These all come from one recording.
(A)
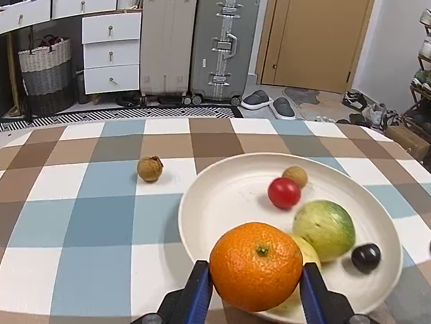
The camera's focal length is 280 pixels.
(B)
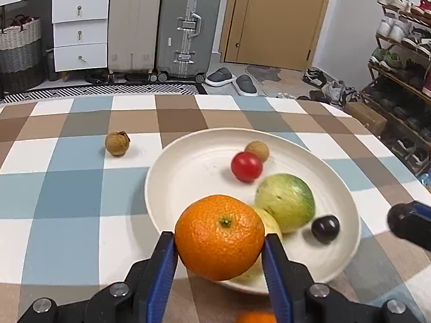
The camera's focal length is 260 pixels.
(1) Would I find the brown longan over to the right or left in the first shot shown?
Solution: Left
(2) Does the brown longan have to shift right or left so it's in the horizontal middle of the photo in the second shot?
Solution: Right
